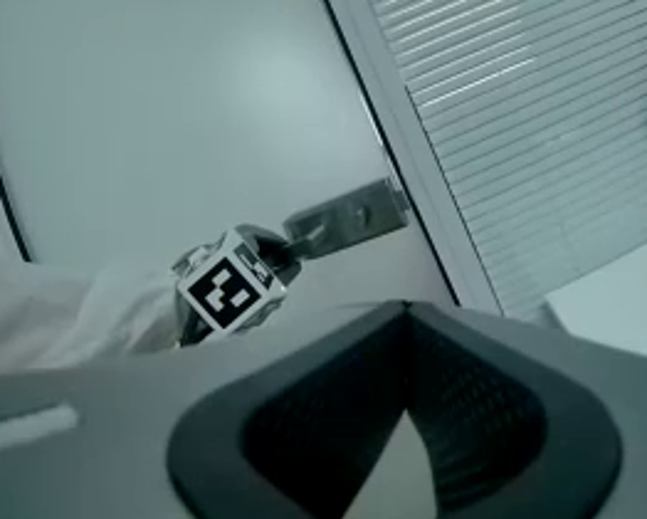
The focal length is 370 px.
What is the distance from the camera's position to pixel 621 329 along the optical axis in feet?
1.355

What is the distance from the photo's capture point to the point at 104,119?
0.641 m

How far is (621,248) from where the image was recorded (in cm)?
53.2

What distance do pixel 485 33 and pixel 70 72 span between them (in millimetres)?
772

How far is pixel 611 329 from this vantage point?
425mm

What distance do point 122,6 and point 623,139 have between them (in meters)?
0.918

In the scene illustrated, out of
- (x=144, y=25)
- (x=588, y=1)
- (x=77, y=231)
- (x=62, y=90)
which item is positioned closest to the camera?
(x=588, y=1)

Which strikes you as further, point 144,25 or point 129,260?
point 129,260

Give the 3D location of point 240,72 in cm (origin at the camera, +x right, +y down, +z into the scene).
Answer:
(-14.5, -28.7, 55.3)

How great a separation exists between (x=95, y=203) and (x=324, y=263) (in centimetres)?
46.3

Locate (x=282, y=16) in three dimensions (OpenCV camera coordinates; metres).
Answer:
(-0.080, -0.368, 0.503)

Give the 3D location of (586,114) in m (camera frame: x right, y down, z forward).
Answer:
(0.412, -0.203, 0.461)

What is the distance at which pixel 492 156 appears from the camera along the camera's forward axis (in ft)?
1.711

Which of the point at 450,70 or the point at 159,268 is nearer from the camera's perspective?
the point at 450,70

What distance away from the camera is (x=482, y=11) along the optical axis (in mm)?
433

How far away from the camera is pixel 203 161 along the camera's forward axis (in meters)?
0.625

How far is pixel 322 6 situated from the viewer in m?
0.485

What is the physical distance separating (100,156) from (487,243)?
28.12 inches

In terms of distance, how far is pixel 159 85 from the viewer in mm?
592

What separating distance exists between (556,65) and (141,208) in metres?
0.761

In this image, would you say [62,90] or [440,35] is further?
[62,90]

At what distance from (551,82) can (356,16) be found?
12.87 inches

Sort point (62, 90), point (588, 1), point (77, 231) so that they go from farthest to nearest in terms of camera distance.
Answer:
point (77, 231)
point (62, 90)
point (588, 1)
